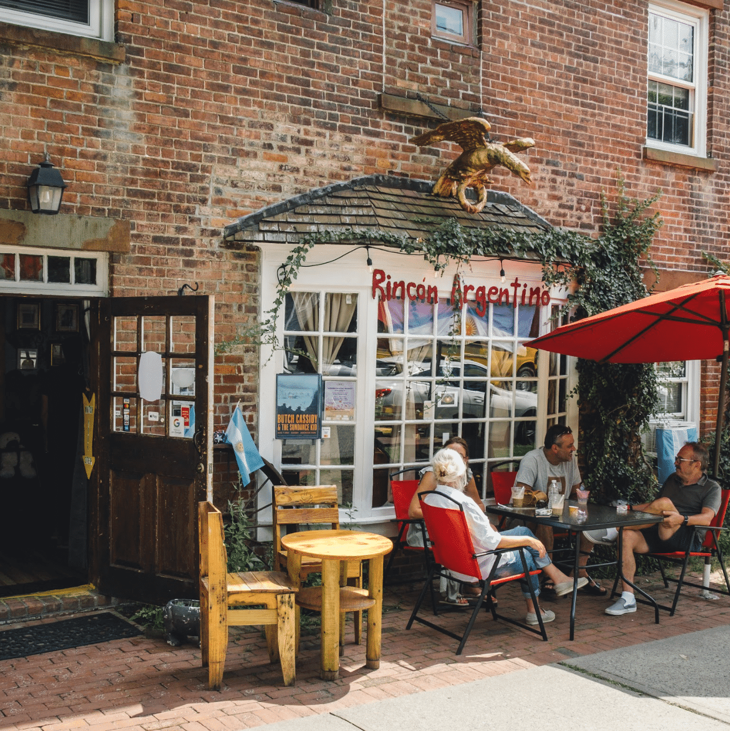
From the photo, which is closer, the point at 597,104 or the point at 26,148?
the point at 26,148

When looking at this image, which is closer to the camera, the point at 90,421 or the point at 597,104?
the point at 90,421

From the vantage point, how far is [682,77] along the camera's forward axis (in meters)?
9.59

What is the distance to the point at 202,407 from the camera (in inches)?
223

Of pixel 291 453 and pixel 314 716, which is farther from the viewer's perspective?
pixel 291 453

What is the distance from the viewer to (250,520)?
22.4 feet

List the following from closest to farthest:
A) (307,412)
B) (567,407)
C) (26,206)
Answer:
(26,206) → (307,412) → (567,407)

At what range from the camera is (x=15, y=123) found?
5895mm

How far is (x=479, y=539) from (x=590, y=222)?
4.40m

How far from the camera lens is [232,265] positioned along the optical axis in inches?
266

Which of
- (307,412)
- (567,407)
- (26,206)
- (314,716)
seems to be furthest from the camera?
(567,407)

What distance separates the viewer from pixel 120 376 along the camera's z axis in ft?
20.8

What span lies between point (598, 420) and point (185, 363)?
14.2 feet

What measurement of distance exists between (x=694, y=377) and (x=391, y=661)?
6033 mm

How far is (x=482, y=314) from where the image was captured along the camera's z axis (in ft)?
25.6

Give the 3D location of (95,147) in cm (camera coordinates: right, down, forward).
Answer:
(-199, -161, 620)

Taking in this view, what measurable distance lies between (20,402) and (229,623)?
5.56 metres

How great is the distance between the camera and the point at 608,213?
8.91m

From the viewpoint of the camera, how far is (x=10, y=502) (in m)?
8.65

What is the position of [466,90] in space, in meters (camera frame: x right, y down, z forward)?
(0.96, -2.61, 7.96)

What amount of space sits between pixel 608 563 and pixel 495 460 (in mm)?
1704

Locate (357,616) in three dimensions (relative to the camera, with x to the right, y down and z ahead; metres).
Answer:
(-0.05, 1.72, 5.74)

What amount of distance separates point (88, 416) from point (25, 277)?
1.25 meters
